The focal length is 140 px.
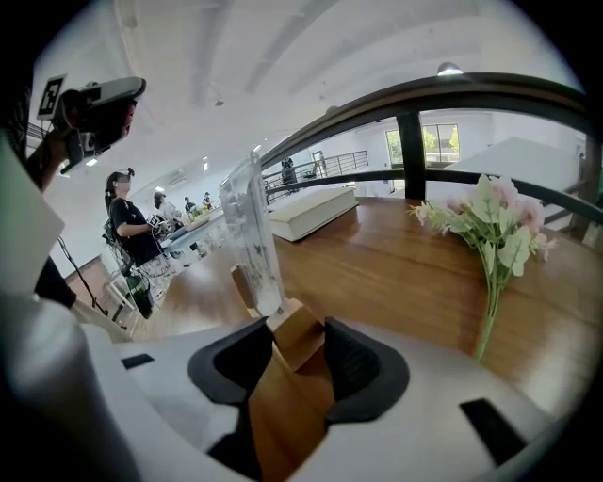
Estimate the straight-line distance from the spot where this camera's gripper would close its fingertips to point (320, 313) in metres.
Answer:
0.042

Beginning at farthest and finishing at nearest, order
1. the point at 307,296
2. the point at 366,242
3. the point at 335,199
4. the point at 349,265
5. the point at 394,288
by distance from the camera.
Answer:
the point at 335,199 → the point at 366,242 → the point at 349,265 → the point at 307,296 → the point at 394,288

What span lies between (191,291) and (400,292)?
366 millimetres

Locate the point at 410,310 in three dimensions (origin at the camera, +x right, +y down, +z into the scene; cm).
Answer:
(9.8, 5.7, 10.3)

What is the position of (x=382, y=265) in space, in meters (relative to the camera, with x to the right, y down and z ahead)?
(0.100, 0.023, 0.161)

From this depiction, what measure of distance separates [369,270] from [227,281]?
24.2 centimetres

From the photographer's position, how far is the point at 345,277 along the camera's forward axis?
0.546 ft

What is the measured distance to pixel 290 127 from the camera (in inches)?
162.66

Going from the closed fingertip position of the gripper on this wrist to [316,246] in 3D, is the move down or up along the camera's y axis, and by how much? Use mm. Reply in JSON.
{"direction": "up", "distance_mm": 54}

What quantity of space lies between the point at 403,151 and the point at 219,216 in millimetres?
1331

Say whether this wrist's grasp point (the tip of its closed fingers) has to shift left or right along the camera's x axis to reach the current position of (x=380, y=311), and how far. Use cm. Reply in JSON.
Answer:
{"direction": "right", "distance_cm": 8.0}

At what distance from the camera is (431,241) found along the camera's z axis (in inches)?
6.22

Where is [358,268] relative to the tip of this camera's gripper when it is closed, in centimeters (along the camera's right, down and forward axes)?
(7.9, -2.5, 6.4)

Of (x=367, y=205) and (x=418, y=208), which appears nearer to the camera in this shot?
(x=418, y=208)

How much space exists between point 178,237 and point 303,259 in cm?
137.9

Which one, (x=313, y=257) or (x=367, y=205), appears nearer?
(x=313, y=257)

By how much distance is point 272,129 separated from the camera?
156.77 inches

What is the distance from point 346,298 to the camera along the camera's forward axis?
0.140 m

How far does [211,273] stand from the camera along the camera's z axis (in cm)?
30.2

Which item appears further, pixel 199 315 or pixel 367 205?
pixel 367 205

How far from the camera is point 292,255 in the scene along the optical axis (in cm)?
25.0

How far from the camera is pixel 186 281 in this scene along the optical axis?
1.020ft

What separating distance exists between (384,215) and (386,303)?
0.210 metres

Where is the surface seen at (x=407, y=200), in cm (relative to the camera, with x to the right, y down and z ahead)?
(26.3, -11.5, 29.4)

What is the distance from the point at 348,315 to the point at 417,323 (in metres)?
0.062

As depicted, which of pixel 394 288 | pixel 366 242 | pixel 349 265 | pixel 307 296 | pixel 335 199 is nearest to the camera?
pixel 394 288

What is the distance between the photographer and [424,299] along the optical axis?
4.08 inches
